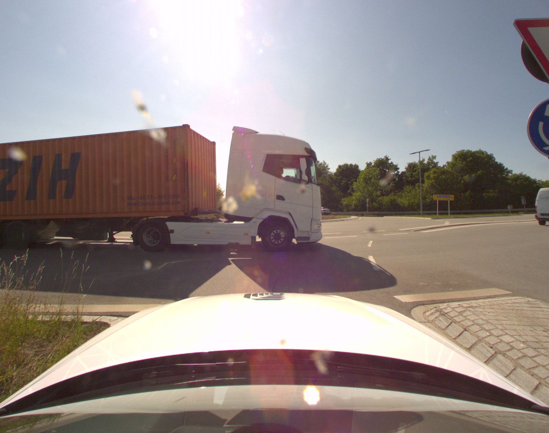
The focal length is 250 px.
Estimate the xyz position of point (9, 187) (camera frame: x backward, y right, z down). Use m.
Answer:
(-8.71, -10.00, -1.09)

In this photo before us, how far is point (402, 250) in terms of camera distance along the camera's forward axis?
7833mm

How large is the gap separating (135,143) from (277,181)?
15.9 ft

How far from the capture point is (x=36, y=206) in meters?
8.49

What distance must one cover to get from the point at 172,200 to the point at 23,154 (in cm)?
627

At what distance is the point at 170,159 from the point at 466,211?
1881 inches

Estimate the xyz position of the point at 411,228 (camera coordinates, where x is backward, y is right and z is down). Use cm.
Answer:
(-1445, 763, 64)

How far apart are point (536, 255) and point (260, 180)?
7644 millimetres

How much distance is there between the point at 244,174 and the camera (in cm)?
767

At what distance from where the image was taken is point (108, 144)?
7965mm

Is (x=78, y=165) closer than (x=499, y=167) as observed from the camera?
Yes

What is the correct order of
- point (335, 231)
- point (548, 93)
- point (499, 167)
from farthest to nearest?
point (499, 167)
point (335, 231)
point (548, 93)

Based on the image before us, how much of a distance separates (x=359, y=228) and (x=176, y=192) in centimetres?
1032

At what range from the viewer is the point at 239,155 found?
766cm

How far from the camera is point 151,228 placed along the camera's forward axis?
785 centimetres

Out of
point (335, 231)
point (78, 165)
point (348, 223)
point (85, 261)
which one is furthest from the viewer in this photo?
point (348, 223)

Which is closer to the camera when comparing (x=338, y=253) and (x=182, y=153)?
(x=338, y=253)

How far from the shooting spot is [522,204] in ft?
156

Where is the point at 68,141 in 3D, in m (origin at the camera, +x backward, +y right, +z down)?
(-8.18, -7.28, -2.62)

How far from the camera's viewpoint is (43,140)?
833 cm

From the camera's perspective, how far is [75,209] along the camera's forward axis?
326 inches

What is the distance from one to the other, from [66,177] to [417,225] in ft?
62.4

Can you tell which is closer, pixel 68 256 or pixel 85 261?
pixel 85 261
